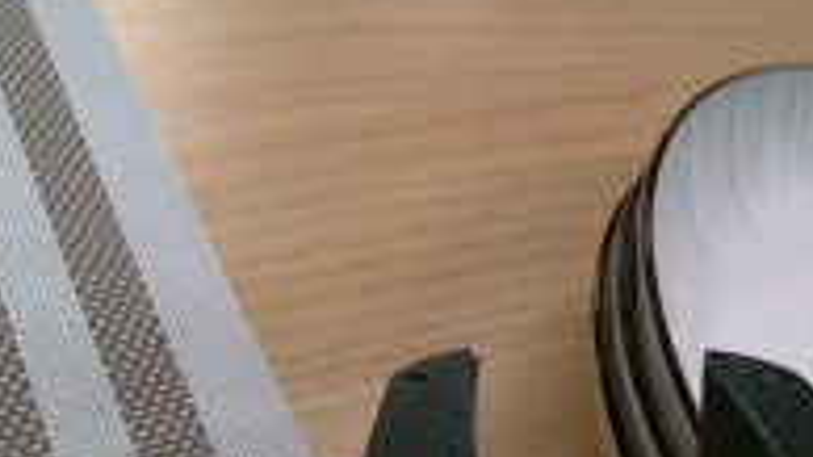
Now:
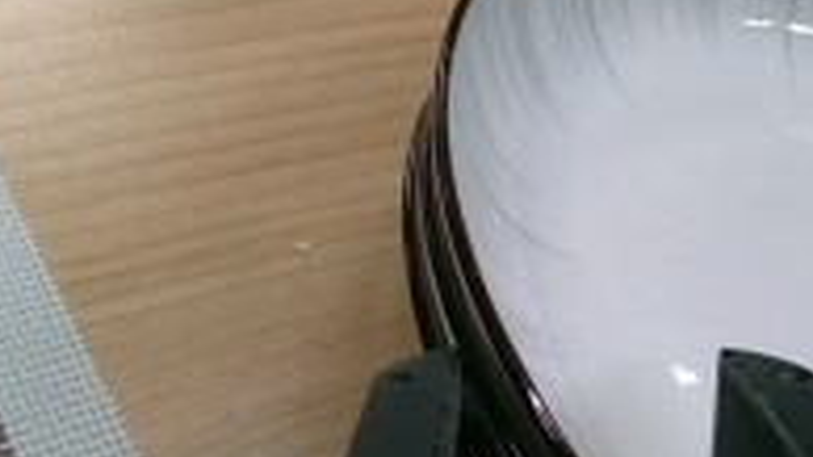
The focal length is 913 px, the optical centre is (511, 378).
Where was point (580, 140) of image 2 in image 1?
[726, 267]
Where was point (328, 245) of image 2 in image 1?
[496, 352]
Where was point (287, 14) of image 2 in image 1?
[451, 138]
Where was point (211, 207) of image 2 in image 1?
[395, 313]
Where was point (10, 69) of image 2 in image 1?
[224, 183]
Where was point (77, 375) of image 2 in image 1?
out of view
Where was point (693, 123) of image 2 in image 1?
out of view
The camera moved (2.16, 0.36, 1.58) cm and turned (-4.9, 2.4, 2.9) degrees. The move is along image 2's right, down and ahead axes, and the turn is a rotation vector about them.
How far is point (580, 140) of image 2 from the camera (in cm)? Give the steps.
In image 1: (726, 267)
Lens distortion: small
Corrected for the turn = (726, 267) rotated by (4.9, -2.4, -2.9) degrees = (681, 178)
Parallax in x = 681 - 580 = 101 px
Pixels from centre = 681 - 511 = 170 px
Depth = (focal length · move right - pixels from centre · move ahead) / parallax = (913 · 2.16 - 170 · 1.58) / 101 = (1972.08 - 268.6) / 101 = 1703.48 / 101 = 16.9 cm
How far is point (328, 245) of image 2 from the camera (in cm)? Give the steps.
In image 1: (496, 352)
Lens distortion: small
Corrected for the turn = (496, 352) rotated by (4.9, -2.4, -2.9) degrees = (454, 275)
Parallax in x = 454 - 328 = 126 px
Pixels from centre = 454 - 511 = -57 px
Depth = (focal length · move right - pixels from centre · move ahead) / parallax = (913 · 2.16 - (-57) · 1.58) / 126 = (1972.08 - (-90.06)) / 126 = 2062.14 / 126 = 16.4 cm
